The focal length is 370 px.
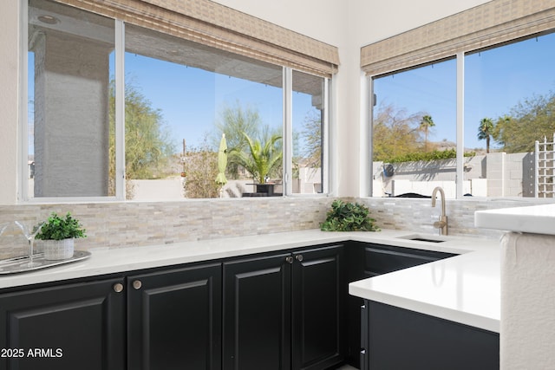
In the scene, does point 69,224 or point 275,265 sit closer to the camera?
point 69,224

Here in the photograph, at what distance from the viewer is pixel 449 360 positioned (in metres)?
1.02

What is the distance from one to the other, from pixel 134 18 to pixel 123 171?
3.09ft

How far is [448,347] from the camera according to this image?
102 cm

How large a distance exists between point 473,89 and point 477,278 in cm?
199

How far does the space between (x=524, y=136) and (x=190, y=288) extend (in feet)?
7.92

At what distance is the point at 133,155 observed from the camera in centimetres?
237

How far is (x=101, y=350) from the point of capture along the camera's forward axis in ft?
5.32

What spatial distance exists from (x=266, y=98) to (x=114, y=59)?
4.09ft

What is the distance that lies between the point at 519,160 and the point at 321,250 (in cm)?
151

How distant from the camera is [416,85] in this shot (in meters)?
3.21

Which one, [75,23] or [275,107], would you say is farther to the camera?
[275,107]

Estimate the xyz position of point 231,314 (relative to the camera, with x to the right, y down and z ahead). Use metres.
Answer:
(-0.25, 0.71, 2.04)

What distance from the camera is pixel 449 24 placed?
9.28ft

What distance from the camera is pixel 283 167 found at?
3191 mm

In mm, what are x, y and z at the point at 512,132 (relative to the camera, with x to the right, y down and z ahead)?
(1660, -373, 2604)

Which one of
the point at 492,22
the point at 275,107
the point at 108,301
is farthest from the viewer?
the point at 275,107

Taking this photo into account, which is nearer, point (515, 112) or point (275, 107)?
point (515, 112)

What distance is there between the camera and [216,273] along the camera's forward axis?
199cm

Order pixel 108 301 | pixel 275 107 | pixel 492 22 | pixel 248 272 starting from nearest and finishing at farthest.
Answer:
1. pixel 108 301
2. pixel 248 272
3. pixel 492 22
4. pixel 275 107

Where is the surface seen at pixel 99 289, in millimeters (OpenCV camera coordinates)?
(-786, 463, 1628)

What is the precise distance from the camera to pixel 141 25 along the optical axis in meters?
2.31

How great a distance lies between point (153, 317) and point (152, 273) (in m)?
0.21
